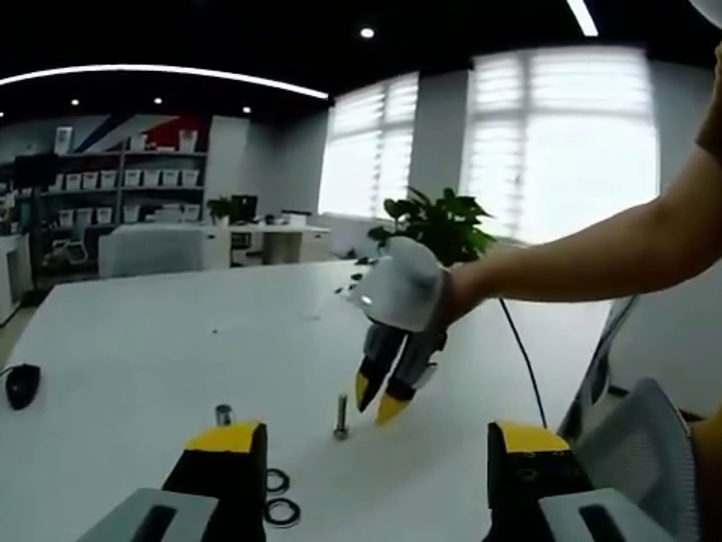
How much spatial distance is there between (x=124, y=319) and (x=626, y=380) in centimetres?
238.5

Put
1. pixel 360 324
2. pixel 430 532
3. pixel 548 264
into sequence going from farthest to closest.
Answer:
pixel 360 324
pixel 548 264
pixel 430 532

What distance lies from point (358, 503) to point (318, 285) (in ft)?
2.86

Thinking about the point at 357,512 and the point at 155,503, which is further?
the point at 357,512

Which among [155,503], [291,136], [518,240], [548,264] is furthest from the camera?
[291,136]

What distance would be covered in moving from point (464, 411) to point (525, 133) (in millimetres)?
2486

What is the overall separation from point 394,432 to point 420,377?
0.12 m

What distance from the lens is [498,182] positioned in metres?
2.38

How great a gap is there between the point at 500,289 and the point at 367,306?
142mm

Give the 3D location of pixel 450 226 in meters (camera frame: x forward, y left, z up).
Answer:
(0.991, -0.287, 0.145)

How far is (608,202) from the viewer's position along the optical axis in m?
1.70

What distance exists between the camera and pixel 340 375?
49.8 centimetres

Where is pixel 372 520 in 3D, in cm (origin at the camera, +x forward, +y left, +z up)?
(22.6, -1.0, -22.7)

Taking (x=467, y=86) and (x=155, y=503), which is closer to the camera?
(x=155, y=503)

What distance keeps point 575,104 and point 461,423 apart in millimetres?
2556

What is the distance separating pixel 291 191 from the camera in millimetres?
4936

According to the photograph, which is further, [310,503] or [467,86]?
[467,86]

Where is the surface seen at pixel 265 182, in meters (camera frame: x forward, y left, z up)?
(5.357, 1.696, 1.580)

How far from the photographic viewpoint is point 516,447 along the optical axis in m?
0.08

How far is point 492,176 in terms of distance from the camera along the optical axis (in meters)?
2.42

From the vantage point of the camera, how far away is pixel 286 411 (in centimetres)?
38.3

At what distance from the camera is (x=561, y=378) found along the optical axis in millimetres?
520

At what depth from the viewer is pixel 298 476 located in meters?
0.27
